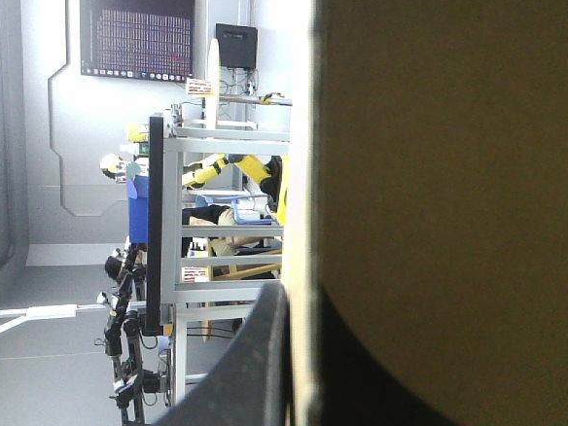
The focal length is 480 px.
Next: depth of the surface at <98, 398> minus depth of the surface at <338, 387>. Answer in m. A rough figure will do. Answer: approximately 3.3m
Next: depth of the surface at <68, 20> minus depth of the surface at <51, 395>. Answer in m. A rough figure will do. Answer: approximately 1.0m
Next: depth of the surface at <195, 112> minus depth of the surface at <21, 396>. Answer in m. A rough figure will do. Answer: approximately 0.9m
What's the distance to the surface at <239, 200> from the camera position, in m? A rough figure will do. Answer: approximately 3.6m
How far is it from the surface at <338, 387> over to the surface at <195, 112>, in m? A rough figure will do. Answer: approximately 4.4m
